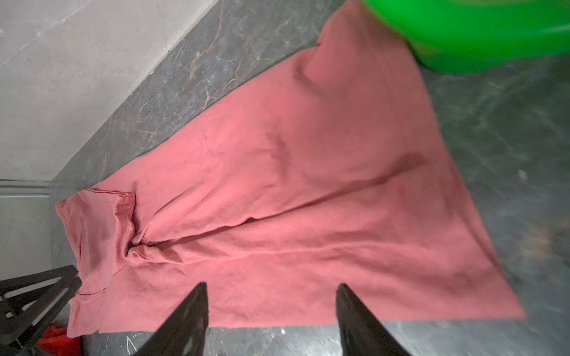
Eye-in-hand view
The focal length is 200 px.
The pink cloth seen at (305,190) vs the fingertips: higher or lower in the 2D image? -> higher
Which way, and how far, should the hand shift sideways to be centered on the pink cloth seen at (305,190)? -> 3.2 centimetres right
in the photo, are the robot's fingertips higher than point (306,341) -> yes
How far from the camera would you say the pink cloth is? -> 18.1 centimetres
